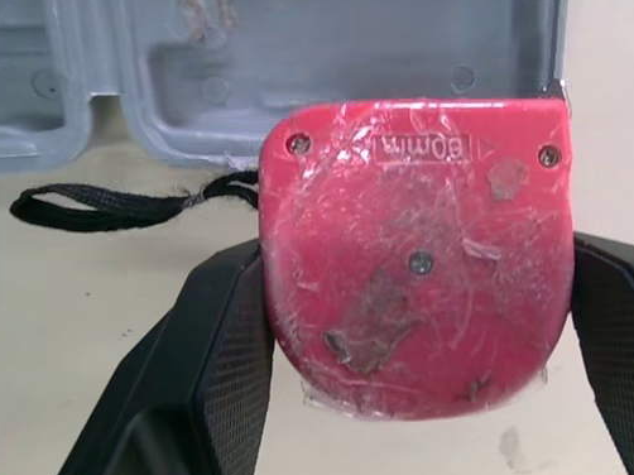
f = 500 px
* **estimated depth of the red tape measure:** 9 centimetres
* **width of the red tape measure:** 6 centimetres
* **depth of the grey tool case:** 13 centimetres
